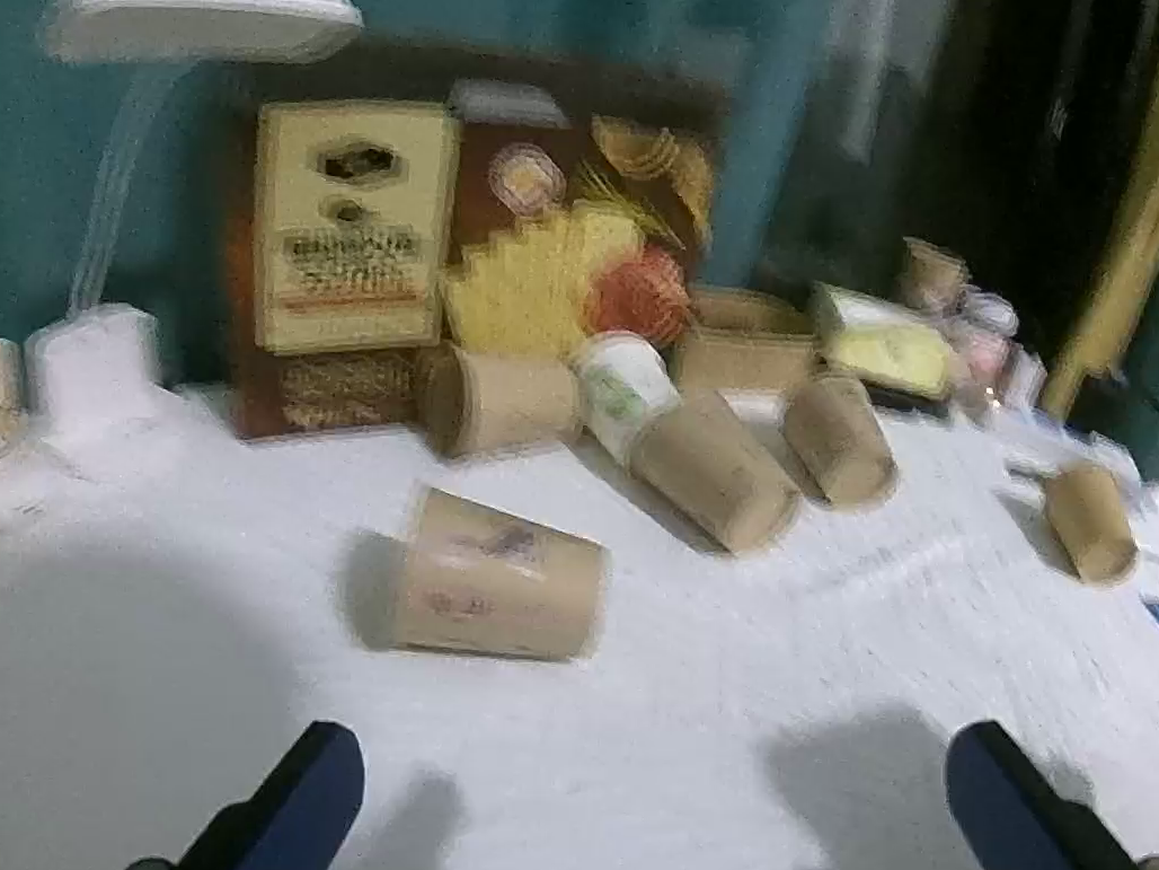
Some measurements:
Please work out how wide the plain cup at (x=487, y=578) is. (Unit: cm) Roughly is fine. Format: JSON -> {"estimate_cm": 6}
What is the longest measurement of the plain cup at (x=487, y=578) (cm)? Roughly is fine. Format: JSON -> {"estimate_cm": 8}
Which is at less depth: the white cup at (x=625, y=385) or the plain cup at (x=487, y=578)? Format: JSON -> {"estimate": "plain cup"}
